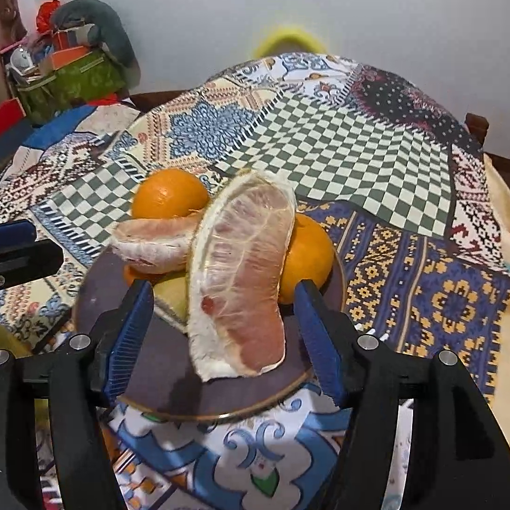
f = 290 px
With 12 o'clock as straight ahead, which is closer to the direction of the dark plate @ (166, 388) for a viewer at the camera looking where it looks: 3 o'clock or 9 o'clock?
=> 9 o'clock.
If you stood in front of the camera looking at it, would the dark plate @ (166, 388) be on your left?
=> No.
